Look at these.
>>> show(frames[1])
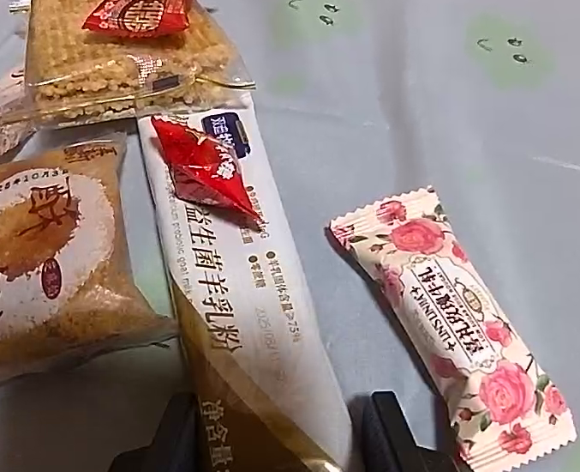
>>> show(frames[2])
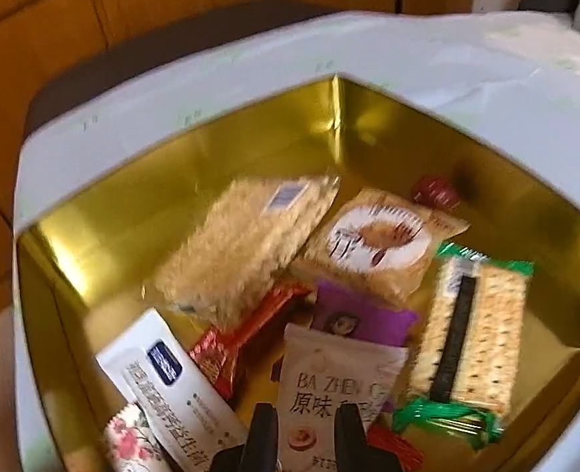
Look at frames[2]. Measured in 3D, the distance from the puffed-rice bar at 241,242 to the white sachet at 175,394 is 8.4 cm.
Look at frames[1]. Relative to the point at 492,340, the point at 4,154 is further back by 5.6 cm.
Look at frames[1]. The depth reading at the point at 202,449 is 10.6 cm.
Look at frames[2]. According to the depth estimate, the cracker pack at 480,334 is 17.0 cm from the camera.
